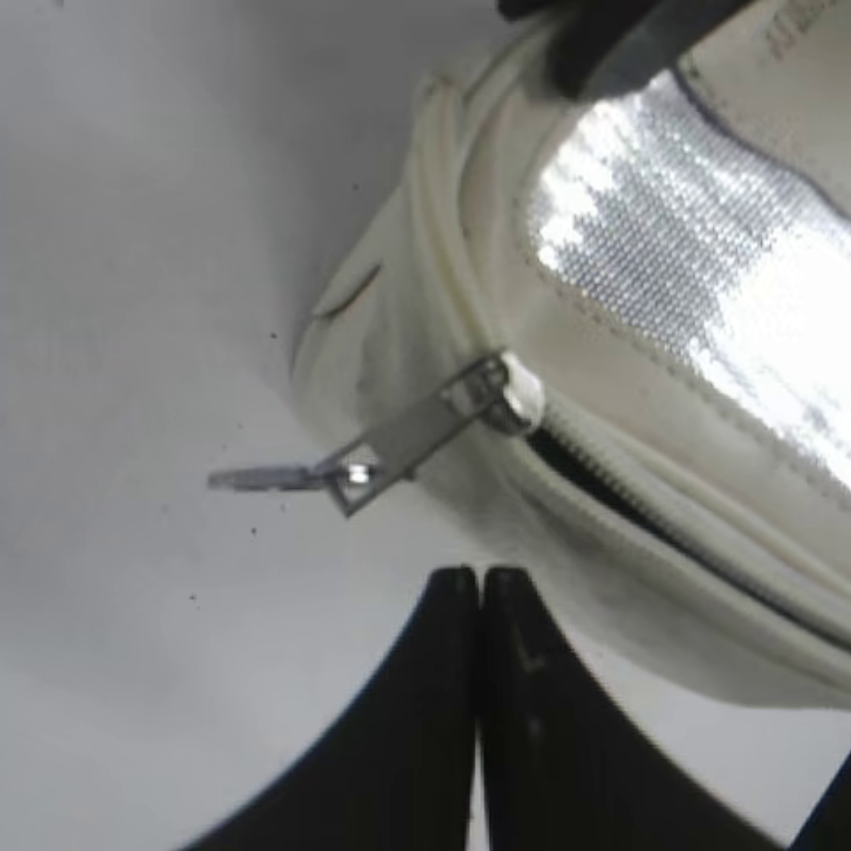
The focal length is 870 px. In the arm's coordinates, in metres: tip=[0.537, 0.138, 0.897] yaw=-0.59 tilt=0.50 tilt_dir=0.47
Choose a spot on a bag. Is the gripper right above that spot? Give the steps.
Bag: at (747, 399)
Spot straight below the gripper: (350, 547)
Error right in the picture ≈ 0.041 m
Error up in the picture ≈ 0.036 m
Picture right, in the arm's axes = (cos(yaw), sin(yaw)) = (cos(-0.59), sin(-0.59)) = (0.831, -0.556)
Picture up, in the arm's axes = (-sin(yaw), cos(yaw)) = (0.556, 0.831)
Move = error right × picture right + error up × picture up = 0.041 × (0.831, -0.556) + 0.036 × (0.556, 0.831) = (0.054, 0.007) m
Target = tip + move = (0.537, 0.138) + (0.054, 0.007) = (0.591, 0.145) m
Distance to move = √(0.054² + 0.007²) = 0.054 m
Lined up (within 0.02 m)? 0.054 ≥ 0.02, so no
